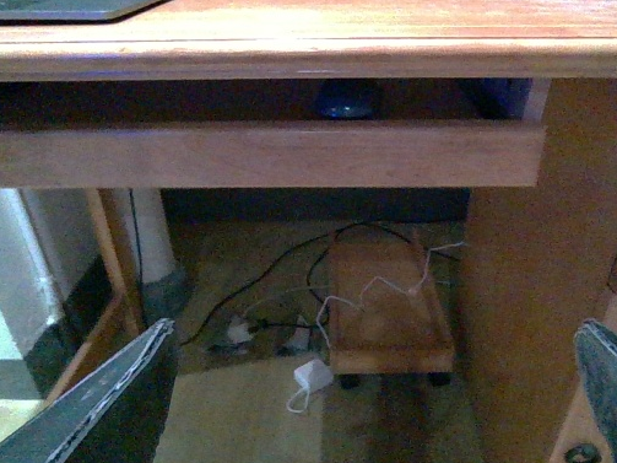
**Question:** Of point (x=301, y=283) and point (x=103, y=211), which has the smaller depth?
**Answer:** Of point (x=301, y=283) and point (x=103, y=211), the camera is closer to point (x=103, y=211).

**Question:** Who is nearer to the camera, the wheeled wooden stand @ (x=387, y=316) or point (x=426, y=165)?
**Answer:** Of point (x=426, y=165) and the wheeled wooden stand @ (x=387, y=316), the one nearer the lens is point (x=426, y=165).

**Question:** Does the gap between the lens and the white charger @ (x=308, y=376) exceed 200 cm?
**Answer:** Nope

